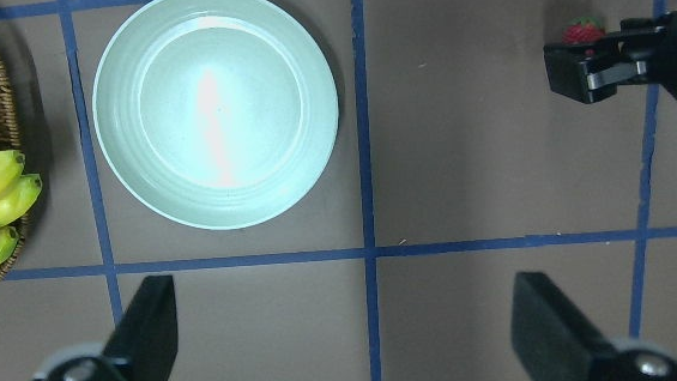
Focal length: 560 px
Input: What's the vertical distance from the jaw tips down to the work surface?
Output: 12.6 inches
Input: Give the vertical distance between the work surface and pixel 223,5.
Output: 0.7 inches
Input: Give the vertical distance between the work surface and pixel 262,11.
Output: 0.8 inches
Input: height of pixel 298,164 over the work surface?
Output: 0.6 inches
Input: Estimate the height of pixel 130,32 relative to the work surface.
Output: 0.9 inches
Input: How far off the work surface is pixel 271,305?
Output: 0.0 inches
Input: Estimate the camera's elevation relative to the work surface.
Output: 18.3 inches
